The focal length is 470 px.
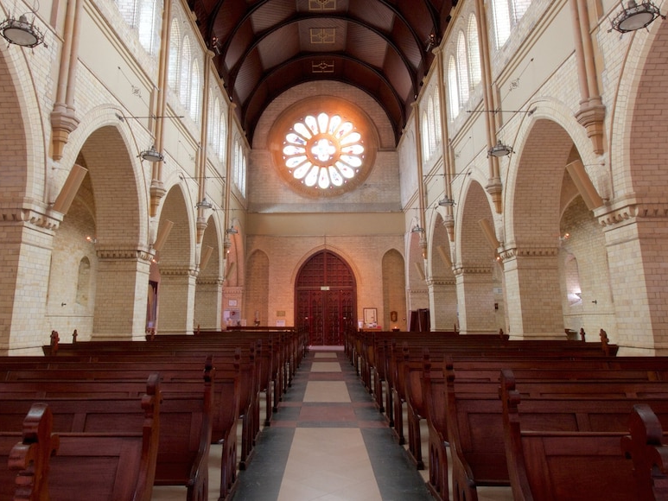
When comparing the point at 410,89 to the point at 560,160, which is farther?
the point at 410,89

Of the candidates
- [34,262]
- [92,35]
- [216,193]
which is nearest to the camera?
[34,262]

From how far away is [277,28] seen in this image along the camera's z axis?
1848cm

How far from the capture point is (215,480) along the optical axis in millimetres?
3961

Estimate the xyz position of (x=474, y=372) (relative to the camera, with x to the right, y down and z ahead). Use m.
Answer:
(1.26, 1.10, 4.28)

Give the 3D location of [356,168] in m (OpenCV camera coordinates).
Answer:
(1.10, -4.05, 23.43)

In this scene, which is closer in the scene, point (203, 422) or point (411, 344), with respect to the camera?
point (203, 422)

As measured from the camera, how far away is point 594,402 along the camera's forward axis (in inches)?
111

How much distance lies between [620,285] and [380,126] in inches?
718

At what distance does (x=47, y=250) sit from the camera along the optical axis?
6.99 meters

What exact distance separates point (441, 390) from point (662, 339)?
4029 mm

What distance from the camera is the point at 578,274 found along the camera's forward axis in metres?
16.3

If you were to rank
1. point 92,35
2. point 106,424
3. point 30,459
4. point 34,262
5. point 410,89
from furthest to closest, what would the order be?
point 410,89
point 92,35
point 34,262
point 106,424
point 30,459

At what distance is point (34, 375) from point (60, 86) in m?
4.83

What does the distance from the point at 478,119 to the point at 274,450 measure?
10.2 m

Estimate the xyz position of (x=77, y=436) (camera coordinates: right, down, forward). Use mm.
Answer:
(-1070, 776, 1942)

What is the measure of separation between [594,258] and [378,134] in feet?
39.3

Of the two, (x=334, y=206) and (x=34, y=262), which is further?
(x=334, y=206)

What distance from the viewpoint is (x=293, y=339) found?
38.0ft

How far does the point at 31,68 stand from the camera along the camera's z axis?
6.40 m

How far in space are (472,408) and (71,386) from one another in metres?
2.89

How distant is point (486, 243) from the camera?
14.4 metres

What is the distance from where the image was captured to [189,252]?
546 inches
